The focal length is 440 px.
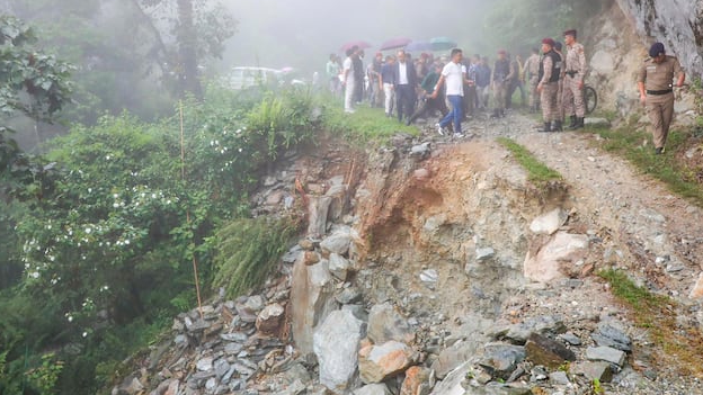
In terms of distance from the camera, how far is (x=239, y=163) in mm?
10625

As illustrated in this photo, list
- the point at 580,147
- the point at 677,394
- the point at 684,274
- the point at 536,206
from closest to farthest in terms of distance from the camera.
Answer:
the point at 677,394
the point at 684,274
the point at 536,206
the point at 580,147

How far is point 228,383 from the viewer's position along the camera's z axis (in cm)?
812

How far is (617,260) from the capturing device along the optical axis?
5140 mm

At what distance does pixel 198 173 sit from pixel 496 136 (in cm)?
713

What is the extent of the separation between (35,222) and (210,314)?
3.85 m

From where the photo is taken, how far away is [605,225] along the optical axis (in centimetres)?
566

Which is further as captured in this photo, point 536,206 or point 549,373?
point 536,206

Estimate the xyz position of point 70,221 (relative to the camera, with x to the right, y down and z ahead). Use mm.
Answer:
(-5719, 474, 9355)

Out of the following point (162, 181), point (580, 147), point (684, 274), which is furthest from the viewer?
point (162, 181)

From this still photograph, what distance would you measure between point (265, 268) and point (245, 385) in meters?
2.29

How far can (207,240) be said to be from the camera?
9.87 m

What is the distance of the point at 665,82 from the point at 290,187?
7.61 metres

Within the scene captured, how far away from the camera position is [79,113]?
1630 cm

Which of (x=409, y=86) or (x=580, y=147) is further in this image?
(x=409, y=86)

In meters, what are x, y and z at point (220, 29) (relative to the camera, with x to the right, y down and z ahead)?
(-6.02, -7.75, 20.43)

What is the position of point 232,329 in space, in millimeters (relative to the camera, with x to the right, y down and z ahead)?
(-2338, 2606, 8942)

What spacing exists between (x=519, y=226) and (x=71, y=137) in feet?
35.5

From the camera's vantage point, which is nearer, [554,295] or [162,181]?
[554,295]

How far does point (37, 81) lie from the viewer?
298 inches

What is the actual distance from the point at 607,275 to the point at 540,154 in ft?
11.3

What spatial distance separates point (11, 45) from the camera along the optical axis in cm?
852

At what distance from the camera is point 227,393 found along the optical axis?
7941 mm
